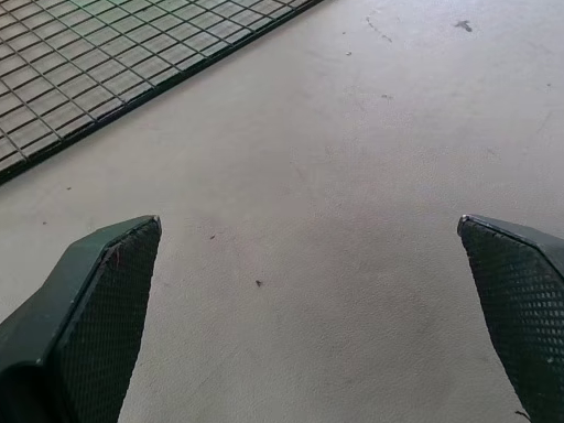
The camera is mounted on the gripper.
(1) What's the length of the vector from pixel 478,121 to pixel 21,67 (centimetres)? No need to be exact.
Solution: 19 cm
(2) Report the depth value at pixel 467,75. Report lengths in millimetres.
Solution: 182 mm
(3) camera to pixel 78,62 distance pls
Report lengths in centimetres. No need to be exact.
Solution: 18 cm
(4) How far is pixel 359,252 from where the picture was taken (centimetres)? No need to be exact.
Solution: 13 cm
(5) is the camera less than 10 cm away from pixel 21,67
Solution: no
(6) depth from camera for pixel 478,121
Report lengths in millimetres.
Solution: 164 mm
